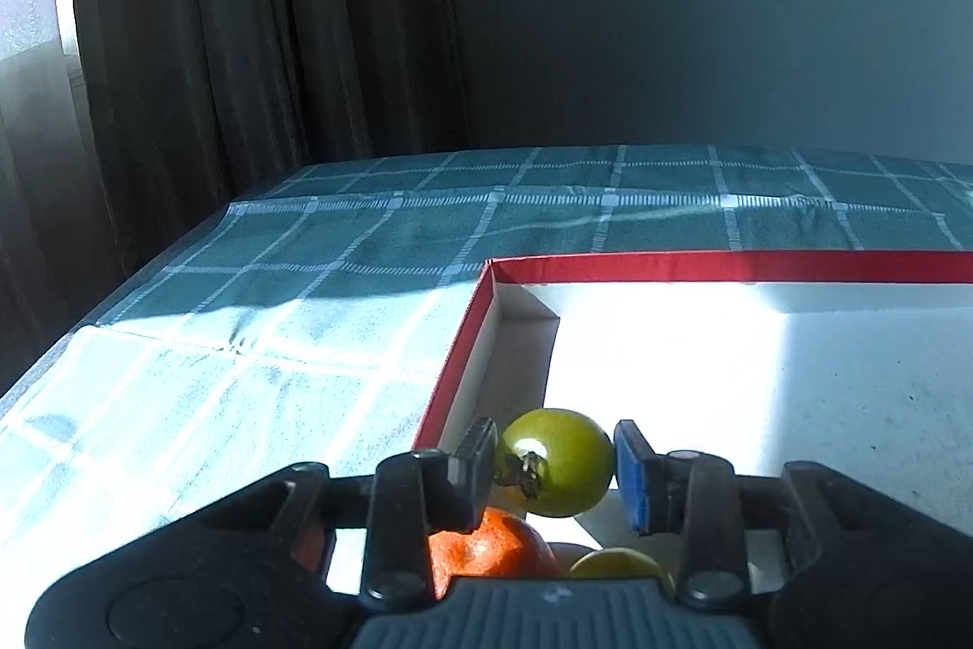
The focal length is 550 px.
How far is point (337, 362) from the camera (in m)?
0.265
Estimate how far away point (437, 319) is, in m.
0.291
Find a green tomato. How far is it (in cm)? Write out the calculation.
Position in the image: (557, 461)
Endpoints: (550, 517), (560, 409)
Span in pixels = √((560 − 550)² + (517 − 409)²) = 108 px
Actual span ≈ 2.9 cm
Depth = focal length × actual span / span in pixels = 550 × 2.9 / 108 = 14.8 cm
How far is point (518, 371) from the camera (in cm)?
24.9
